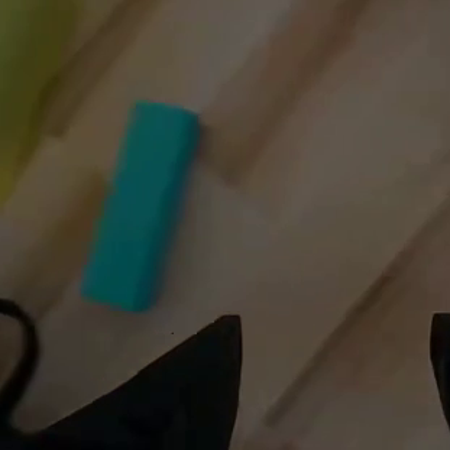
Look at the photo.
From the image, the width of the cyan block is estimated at 2.8 centimeters.
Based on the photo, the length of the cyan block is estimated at 7.9 centimeters.
